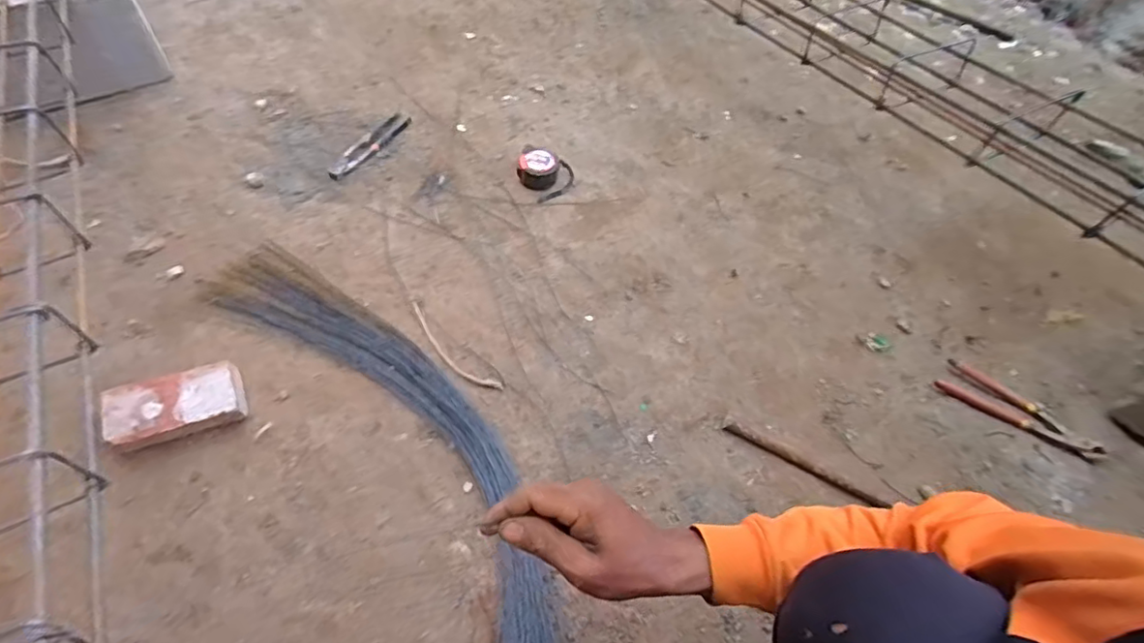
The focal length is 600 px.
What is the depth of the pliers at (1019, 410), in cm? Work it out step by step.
Edges: (941, 380), (1102, 459)
Real size parallel to the image plane ~ 26.7 cm
Size in pixels = sqrt((1102 - 941)**2 + (459 - 380)**2) = 179 px
Distance = focal length * real size / size in pixels = 600 * 26.7 / 179 = 89.5 cm
